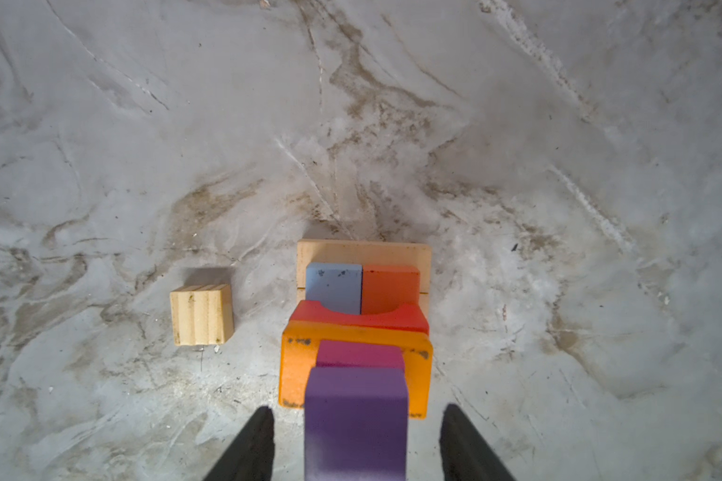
<question>The tan cube @ 201,304 or the magenta block @ 338,355: which is closer to the fingertips of the gripper?</question>
<answer>magenta block</answer>
<question>In this shot, which object is closer to the gripper's fingertips, the light blue block @ 332,280 or the purple cube @ 357,400?</question>
<answer>purple cube</answer>
